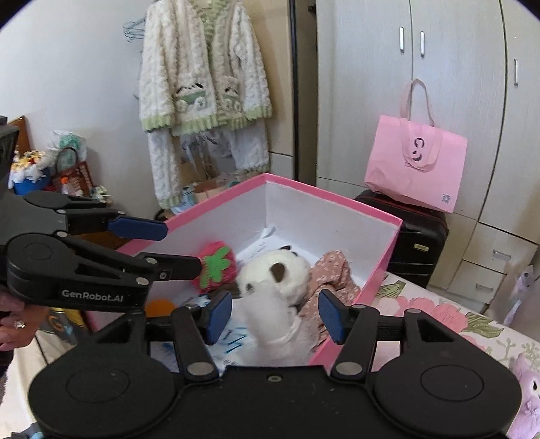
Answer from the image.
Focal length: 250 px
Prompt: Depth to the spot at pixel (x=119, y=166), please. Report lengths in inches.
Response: Depth: 47.7in.

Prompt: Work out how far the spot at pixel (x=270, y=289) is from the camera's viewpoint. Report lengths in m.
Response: Looks like 0.208m.

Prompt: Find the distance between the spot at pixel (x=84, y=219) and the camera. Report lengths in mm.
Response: Around 156mm.

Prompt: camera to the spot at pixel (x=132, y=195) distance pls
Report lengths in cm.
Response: Its depth is about 134.3cm.

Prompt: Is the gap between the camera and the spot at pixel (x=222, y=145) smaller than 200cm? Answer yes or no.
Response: Yes

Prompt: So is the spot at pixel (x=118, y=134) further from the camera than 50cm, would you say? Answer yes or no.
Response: Yes

